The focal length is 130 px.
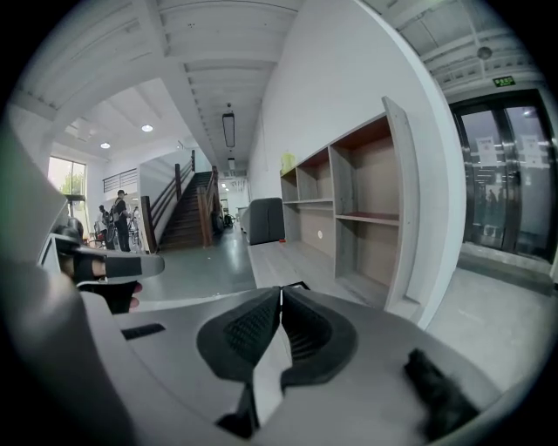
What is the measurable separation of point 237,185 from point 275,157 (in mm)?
2898

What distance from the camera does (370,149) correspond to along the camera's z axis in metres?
0.40

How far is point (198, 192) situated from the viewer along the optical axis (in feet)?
7.98

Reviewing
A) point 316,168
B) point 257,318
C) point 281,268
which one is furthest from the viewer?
point 316,168

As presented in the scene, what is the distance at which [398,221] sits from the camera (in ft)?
0.85

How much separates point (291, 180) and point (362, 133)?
2.440ft

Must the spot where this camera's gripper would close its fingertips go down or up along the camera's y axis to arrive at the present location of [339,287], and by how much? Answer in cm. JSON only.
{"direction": "down", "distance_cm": 19.7}

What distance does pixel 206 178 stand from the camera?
4.17 m

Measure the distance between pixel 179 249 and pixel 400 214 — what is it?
11.227 feet

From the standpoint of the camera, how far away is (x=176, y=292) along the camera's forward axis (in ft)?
3.52

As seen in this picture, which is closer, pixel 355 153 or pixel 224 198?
pixel 355 153

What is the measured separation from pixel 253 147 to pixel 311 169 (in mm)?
2901

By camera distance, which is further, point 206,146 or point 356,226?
point 206,146

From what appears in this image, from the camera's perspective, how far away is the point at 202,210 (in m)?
2.51

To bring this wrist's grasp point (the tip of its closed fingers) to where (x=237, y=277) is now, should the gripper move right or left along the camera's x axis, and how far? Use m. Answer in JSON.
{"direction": "left", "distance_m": 0.505}

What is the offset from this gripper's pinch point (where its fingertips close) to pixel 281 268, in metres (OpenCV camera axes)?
(-0.001, 0.185, 0.551)

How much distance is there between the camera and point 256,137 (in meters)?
2.45

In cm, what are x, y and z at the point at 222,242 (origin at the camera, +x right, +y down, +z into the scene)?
(-136.9, 45.4, 282.6)

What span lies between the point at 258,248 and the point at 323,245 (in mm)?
493

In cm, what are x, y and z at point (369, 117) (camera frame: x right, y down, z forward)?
(32.6, -39.9, 36.2)

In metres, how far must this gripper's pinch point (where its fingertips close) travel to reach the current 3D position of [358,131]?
0.47

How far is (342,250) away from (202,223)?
281.1 cm

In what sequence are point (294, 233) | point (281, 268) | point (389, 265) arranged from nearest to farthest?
1. point (389, 265)
2. point (281, 268)
3. point (294, 233)

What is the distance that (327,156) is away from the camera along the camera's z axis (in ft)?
1.89

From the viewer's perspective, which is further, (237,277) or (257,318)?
(237,277)

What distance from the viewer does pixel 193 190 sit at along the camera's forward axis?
377.8cm

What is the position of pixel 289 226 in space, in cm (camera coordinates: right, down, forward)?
(5.2, 2.8, 109.2)
